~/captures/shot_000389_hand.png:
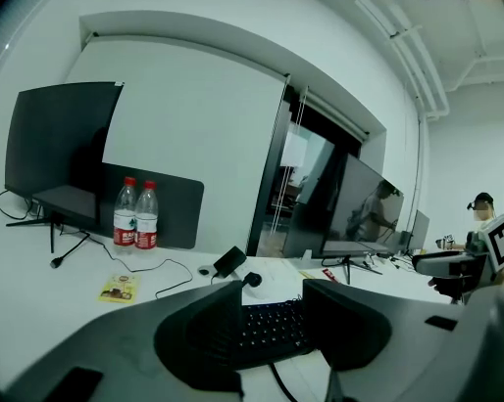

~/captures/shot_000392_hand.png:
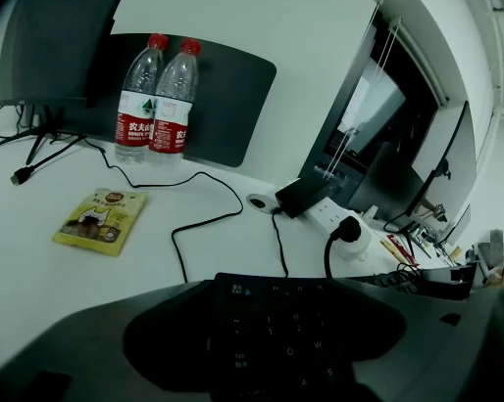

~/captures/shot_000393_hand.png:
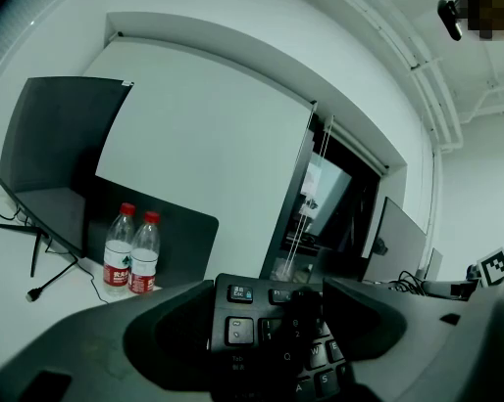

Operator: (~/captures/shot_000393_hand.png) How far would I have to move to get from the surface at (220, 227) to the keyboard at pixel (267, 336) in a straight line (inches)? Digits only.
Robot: 21.0
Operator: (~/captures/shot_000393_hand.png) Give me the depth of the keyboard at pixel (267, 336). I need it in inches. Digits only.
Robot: 2.7
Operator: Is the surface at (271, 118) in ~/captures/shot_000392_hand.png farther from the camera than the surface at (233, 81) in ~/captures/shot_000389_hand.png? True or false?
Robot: false
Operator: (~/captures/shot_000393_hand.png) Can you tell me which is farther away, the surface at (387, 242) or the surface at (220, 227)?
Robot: surface at (220, 227)
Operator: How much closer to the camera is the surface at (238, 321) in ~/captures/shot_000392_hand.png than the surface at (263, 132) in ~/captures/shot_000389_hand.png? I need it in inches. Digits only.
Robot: 25.2
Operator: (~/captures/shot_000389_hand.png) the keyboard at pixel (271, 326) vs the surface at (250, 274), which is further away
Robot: surface at (250, 274)
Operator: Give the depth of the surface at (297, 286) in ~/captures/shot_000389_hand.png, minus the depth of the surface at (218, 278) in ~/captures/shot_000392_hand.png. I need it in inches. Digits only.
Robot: 11.9
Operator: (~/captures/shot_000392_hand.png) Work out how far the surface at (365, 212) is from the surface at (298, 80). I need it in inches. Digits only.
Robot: 20.2
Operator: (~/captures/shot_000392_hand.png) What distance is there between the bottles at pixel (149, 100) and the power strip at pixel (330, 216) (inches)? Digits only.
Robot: 13.7
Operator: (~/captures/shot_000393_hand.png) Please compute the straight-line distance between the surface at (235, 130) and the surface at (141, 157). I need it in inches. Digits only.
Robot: 15.0
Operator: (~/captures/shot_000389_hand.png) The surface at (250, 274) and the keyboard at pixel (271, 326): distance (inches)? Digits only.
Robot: 5.2
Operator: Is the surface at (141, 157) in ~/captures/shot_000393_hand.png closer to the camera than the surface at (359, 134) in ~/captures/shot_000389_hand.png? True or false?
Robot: true
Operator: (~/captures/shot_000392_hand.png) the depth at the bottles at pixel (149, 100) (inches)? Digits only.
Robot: 7.4
